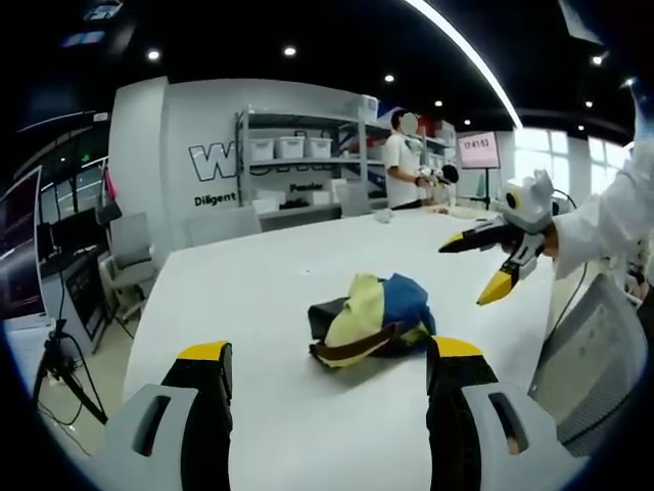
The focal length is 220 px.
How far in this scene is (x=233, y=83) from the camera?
2.114 m

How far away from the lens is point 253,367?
0.272 m

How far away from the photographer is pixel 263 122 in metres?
2.201

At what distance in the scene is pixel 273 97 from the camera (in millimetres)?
2477

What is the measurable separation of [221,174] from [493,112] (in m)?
5.864

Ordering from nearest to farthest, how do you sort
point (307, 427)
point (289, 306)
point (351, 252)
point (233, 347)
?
point (307, 427) → point (233, 347) → point (289, 306) → point (351, 252)

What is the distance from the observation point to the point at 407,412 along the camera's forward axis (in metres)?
0.188

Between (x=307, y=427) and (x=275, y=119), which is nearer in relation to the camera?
(x=307, y=427)

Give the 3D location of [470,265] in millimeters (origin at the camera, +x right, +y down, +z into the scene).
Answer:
(428, 64, 567)

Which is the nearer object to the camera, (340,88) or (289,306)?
(289,306)

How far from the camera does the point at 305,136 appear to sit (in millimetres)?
2878

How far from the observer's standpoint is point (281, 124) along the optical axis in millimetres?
2427

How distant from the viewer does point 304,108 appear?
276.2 cm

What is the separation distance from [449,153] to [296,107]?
365.9cm

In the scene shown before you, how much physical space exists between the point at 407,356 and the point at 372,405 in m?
0.102

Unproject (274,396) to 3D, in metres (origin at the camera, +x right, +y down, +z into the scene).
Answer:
(-0.074, 0.196, 0.224)

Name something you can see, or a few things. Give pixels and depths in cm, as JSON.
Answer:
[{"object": "white wall", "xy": [204, 133], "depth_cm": 211.1}]

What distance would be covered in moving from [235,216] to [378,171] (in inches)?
121.87
